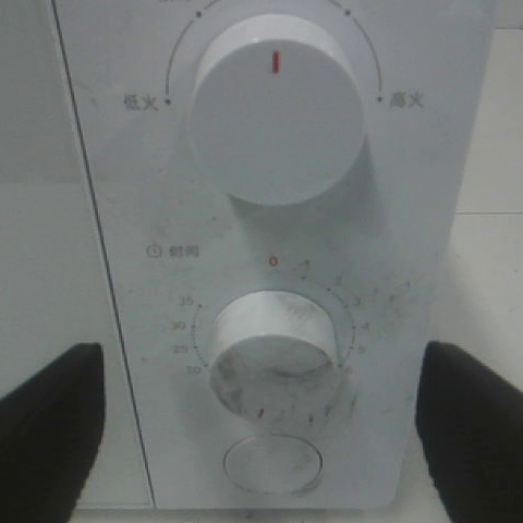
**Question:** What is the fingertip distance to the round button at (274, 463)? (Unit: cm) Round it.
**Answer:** That's about 10 centimetres.

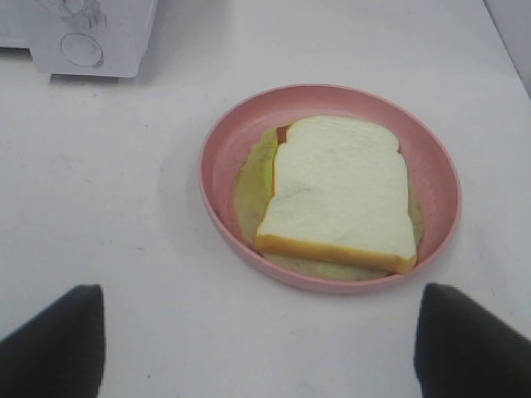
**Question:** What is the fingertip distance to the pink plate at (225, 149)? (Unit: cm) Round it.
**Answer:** That's about 35 centimetres.

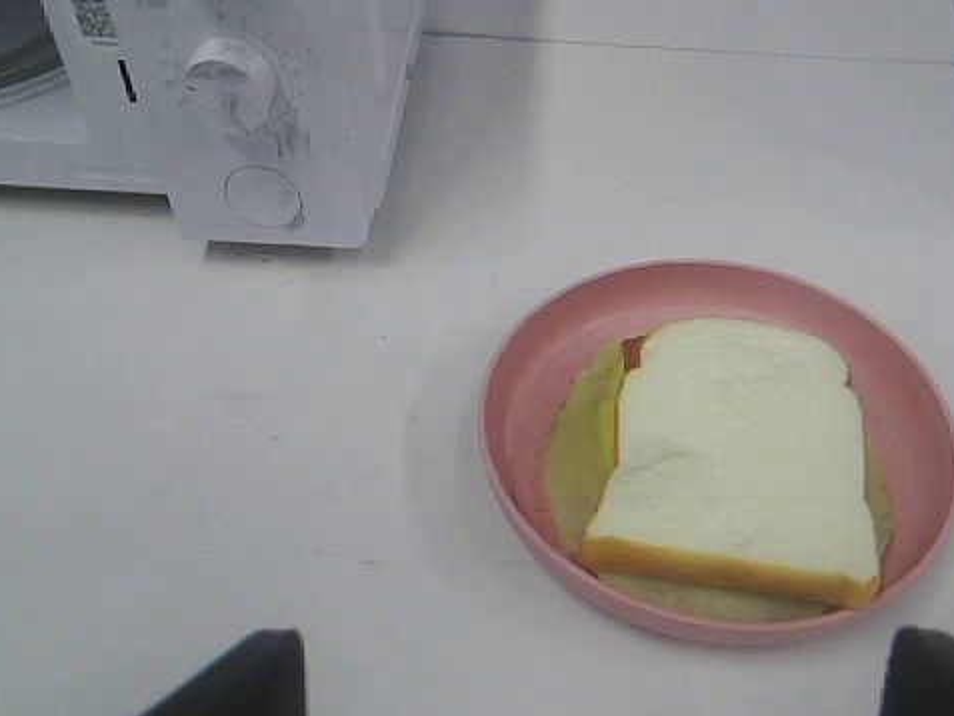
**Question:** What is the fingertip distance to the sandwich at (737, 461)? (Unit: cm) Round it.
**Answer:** That's about 28 centimetres.

